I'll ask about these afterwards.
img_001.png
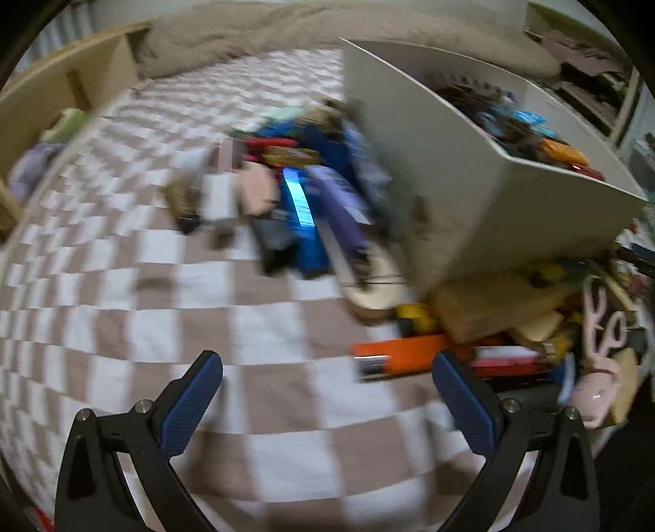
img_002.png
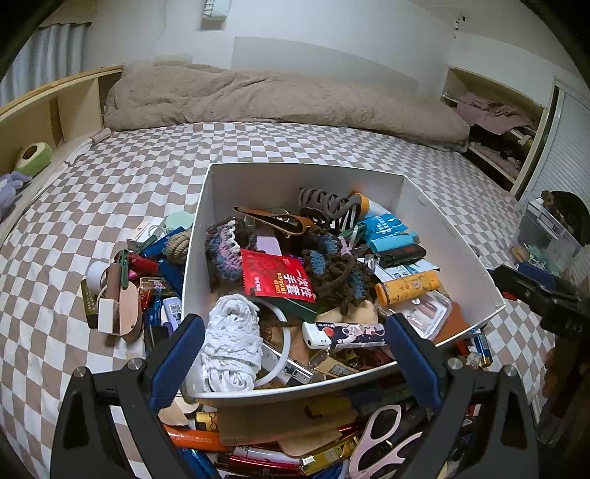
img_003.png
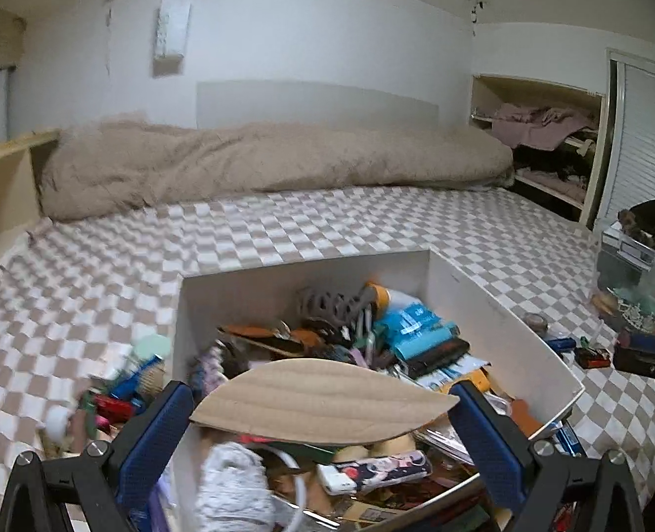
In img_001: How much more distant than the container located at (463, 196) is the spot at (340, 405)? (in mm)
27
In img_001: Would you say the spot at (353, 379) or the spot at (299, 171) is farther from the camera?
spot at (299, 171)
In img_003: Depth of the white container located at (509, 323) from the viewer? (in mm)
266
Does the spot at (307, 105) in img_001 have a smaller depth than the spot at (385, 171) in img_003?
yes
